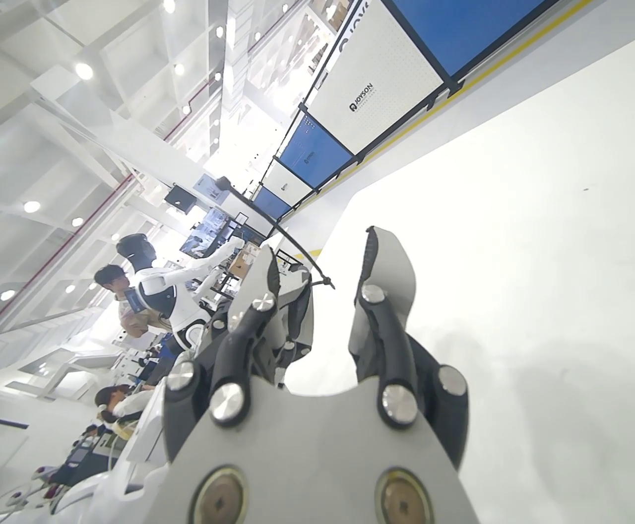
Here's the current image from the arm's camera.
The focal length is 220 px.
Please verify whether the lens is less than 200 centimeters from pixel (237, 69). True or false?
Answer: false
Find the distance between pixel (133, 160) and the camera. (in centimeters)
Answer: Roughly 308.8 centimeters.
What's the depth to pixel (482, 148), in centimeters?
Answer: I'd estimate 37.5 centimeters.
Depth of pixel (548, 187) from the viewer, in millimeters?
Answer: Roughly 250 millimeters.
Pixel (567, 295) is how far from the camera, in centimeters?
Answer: 18.6 centimeters or so.
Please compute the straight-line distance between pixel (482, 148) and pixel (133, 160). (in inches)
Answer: That's roughly 165.6 inches.
